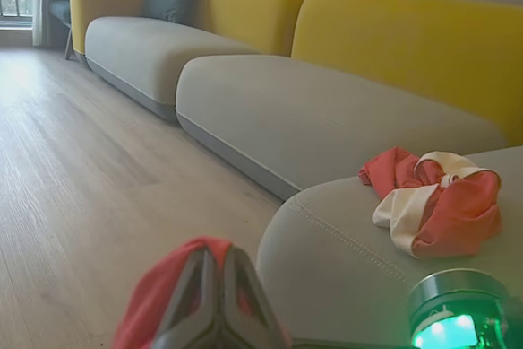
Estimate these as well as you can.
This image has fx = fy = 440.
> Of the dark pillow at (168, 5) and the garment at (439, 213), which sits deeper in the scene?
My answer is the dark pillow.
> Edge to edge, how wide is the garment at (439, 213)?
Roughly 14.9 centimeters.
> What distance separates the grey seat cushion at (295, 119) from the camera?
128.1 centimeters.
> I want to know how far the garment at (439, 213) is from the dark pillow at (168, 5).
Just about 247.8 centimeters.
